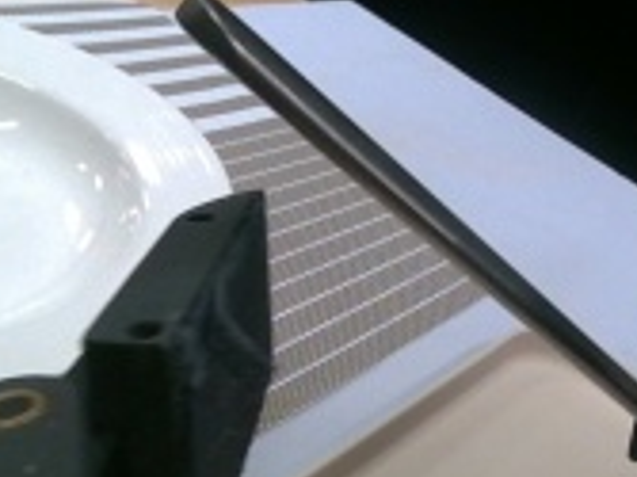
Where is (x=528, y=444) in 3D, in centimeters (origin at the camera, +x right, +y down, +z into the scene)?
(7.6, 7.5, 29.4)

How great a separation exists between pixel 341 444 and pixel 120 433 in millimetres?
186

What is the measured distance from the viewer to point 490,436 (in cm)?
29.0

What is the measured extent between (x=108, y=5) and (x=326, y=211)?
0.676 ft

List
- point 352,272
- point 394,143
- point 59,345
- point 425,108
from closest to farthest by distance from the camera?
point 59,345 → point 352,272 → point 394,143 → point 425,108

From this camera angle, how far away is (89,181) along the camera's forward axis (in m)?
0.32

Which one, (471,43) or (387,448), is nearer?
(387,448)

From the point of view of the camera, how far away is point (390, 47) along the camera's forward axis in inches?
22.88

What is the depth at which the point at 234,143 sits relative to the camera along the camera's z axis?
412 millimetres

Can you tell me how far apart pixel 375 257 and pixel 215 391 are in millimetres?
286

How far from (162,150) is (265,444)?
12.3cm

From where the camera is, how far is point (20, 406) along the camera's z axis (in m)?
0.08

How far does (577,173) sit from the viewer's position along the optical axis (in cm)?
50.6

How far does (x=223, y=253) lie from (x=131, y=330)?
0.02 m

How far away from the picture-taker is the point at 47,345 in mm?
230

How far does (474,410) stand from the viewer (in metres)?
0.30

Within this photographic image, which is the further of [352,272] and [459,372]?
[352,272]

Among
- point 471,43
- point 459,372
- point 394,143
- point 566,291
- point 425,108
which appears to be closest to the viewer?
point 459,372

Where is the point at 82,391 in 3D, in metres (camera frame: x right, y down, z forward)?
(-0.021, 0.014, 0.077)

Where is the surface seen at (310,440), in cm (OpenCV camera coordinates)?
(-0.2, 6.6, 27.0)

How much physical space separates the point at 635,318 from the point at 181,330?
357 millimetres

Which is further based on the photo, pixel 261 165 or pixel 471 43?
pixel 471 43

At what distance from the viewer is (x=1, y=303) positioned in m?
0.27
